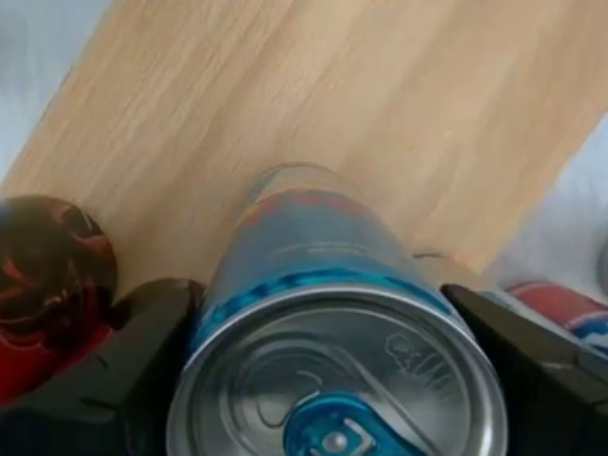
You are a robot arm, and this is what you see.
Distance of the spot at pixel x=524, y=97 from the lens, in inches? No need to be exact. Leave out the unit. 8
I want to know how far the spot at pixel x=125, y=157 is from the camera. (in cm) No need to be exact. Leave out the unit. 20
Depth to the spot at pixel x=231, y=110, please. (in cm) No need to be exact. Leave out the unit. 20
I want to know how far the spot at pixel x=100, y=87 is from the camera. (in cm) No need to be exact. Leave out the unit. 20
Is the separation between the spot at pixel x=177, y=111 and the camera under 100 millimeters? No
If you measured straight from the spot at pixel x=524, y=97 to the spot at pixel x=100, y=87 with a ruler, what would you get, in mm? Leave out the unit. 175
